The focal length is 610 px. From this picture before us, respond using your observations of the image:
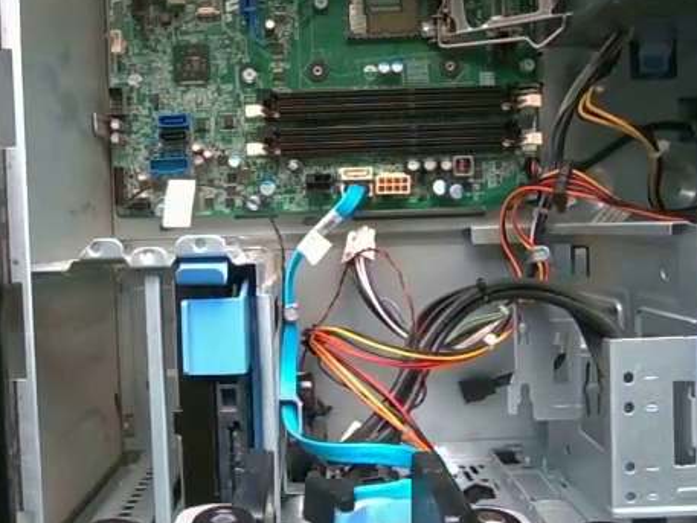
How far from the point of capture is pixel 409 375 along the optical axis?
304mm

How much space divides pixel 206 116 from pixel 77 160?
0.256ft

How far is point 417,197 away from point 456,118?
0.164 feet

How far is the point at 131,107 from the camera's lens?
0.34 metres

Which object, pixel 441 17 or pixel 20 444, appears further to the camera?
pixel 441 17

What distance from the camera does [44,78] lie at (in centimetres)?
26.1

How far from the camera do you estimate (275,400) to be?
0.779 ft

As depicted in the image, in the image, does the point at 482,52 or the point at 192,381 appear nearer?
the point at 192,381

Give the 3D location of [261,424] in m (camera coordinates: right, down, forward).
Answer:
(-0.032, 0.059, 0.220)

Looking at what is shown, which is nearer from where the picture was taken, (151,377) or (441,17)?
(151,377)

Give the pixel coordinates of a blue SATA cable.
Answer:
[292,357]

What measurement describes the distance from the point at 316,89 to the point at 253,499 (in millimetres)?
261

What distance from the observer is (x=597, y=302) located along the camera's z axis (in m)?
0.29

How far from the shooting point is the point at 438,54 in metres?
0.34

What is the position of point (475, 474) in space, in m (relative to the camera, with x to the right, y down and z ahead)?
(0.070, 0.119, 0.346)

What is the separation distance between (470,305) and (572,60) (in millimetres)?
161

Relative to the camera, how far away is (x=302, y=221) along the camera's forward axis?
13.75 inches

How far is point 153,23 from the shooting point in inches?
13.17
